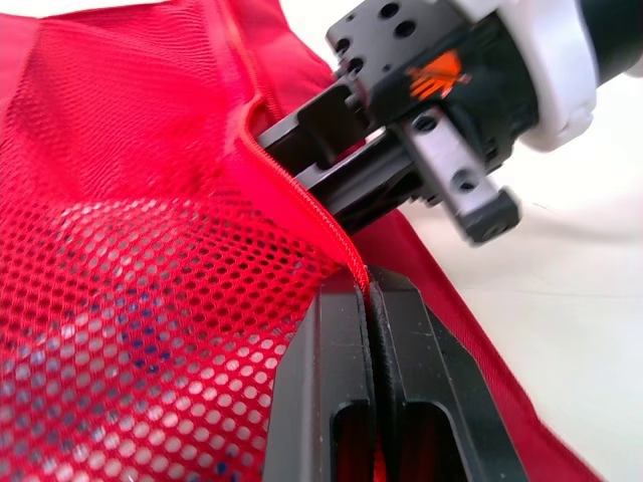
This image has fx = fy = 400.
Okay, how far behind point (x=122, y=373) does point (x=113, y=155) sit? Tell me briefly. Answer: It's 6.2 cm deeper.
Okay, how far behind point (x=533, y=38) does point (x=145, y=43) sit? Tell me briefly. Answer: It's 9.9 cm deeper.
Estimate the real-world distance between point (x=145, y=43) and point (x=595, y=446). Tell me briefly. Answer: 24.2 cm or so.
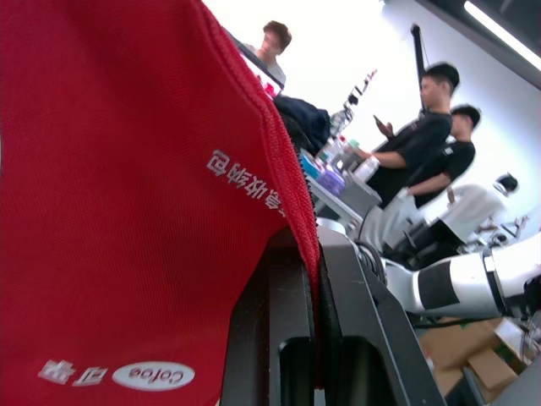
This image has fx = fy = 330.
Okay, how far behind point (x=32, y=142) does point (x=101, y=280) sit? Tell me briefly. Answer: It's 2.3 cm deeper.
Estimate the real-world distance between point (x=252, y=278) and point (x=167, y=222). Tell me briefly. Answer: 4.1 cm or so.
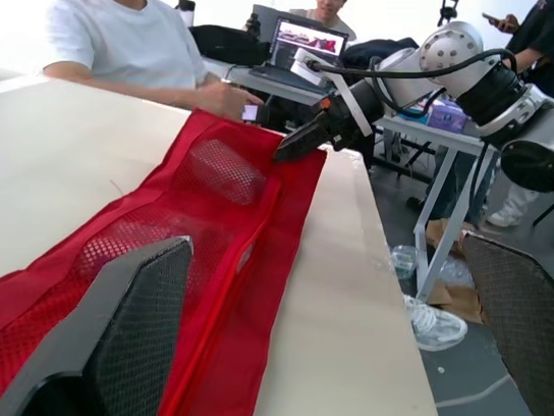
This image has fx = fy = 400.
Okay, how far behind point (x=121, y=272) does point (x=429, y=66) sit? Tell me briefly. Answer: It's 31.2 cm deeper.
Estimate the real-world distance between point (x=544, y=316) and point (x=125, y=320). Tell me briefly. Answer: 7.2 cm or so.
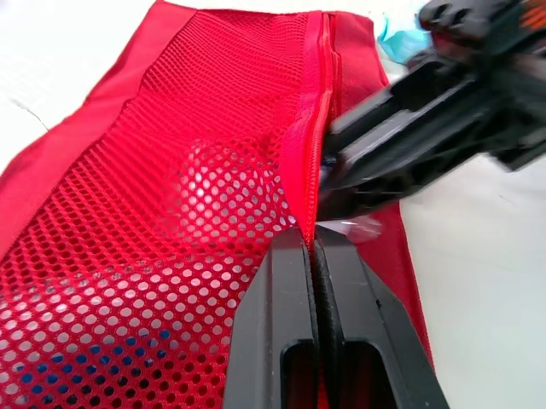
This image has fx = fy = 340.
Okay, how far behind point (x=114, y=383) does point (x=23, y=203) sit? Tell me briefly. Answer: It's 3.8 cm deeper.
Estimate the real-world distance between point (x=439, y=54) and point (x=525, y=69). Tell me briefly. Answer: 3.3 cm or so.
